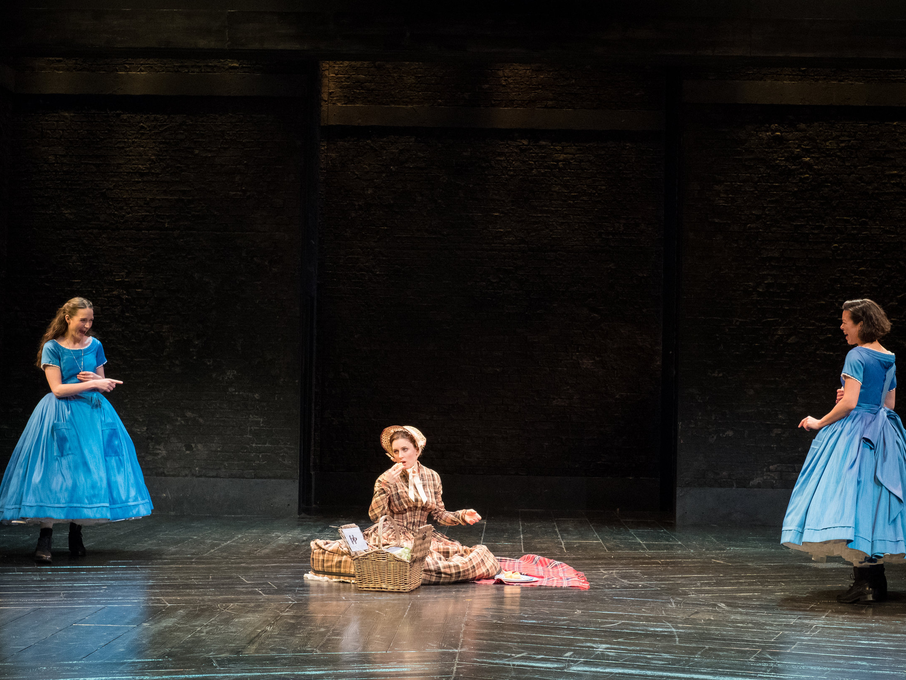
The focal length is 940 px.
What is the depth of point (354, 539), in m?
4.957
